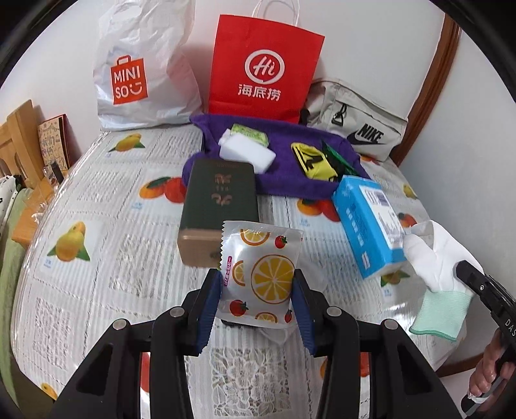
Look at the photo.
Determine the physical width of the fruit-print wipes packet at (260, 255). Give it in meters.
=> 0.042 metres
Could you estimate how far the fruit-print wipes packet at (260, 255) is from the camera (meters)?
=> 0.112 metres
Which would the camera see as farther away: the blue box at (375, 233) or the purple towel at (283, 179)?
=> the purple towel
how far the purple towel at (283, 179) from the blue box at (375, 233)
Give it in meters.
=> 0.152 metres
